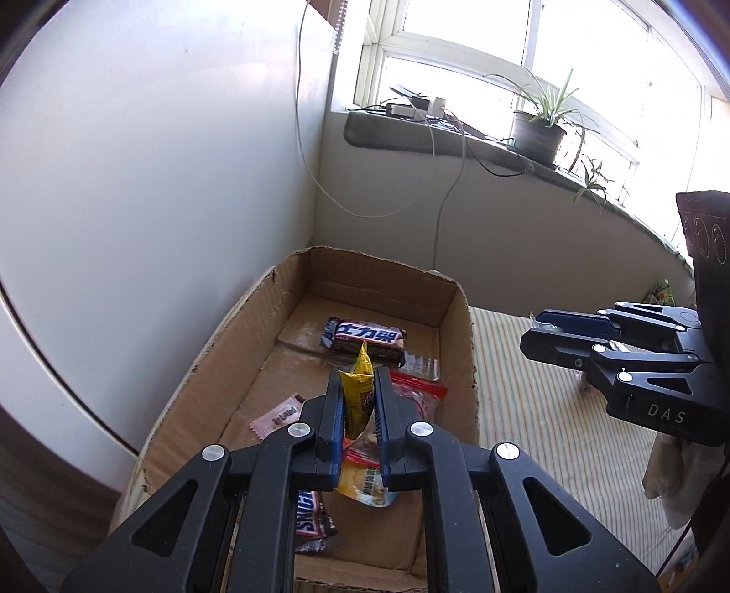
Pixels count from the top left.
point-to-point distance the spot at pixel <552, 120>–the spot at pixel <163, 200> (cm) = 71.6
nearer of the spot at pixel <191, 380> and the spot at pixel <500, 172> = spot at pixel <191, 380>
the spot at pixel <552, 120> z-depth (cm) = 41.7
the spot at pixel <232, 415> depth (cm) = 18.6
distance from the spot at pixel <571, 405> to the spot at pixel <191, 380> (cm) = 36.2
